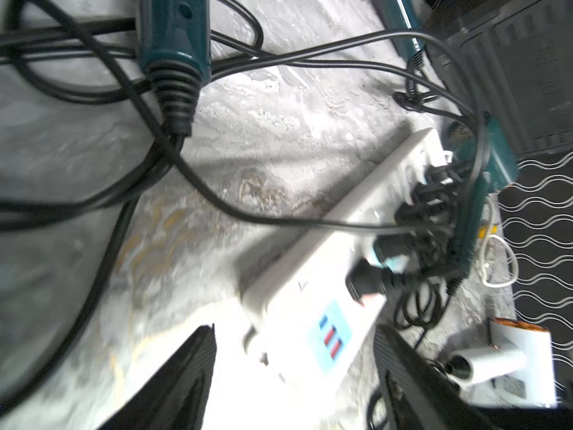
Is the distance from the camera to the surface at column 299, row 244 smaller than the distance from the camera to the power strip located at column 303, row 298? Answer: Nope
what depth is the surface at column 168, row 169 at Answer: 12.4 centimeters
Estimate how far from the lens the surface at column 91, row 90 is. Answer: 11.8 centimeters
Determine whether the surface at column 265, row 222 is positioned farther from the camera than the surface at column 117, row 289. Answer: Yep
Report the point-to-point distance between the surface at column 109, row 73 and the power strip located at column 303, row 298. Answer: 15.4 centimeters
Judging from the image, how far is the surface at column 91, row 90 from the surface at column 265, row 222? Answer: 10.8 centimeters
